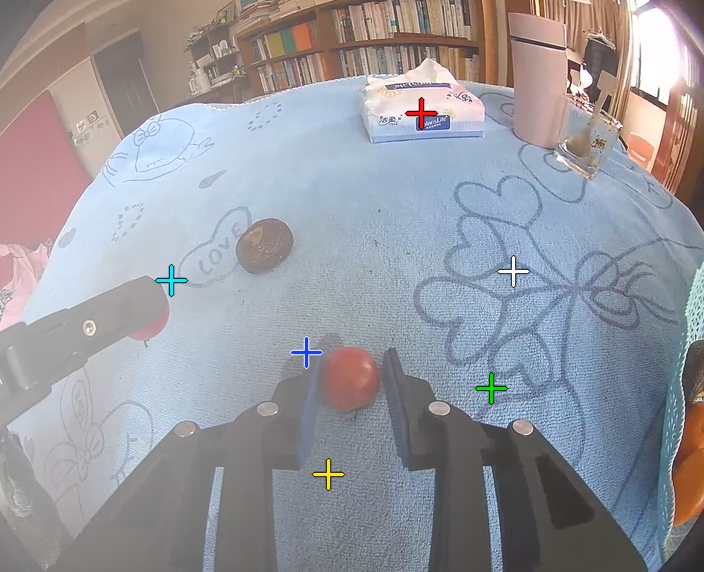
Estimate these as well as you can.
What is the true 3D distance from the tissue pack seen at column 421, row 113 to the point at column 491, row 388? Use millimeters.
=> 242 mm.
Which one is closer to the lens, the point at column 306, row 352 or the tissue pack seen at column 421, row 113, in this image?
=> The point at column 306, row 352.
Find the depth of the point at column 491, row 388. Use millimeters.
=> 108 mm.
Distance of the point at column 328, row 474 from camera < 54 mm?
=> Nope.
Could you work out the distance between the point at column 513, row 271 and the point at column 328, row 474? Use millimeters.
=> 143 mm.
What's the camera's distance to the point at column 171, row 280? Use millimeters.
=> 180 mm.
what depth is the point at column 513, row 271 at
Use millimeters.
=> 141 mm.
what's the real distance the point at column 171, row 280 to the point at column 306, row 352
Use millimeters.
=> 130 mm.
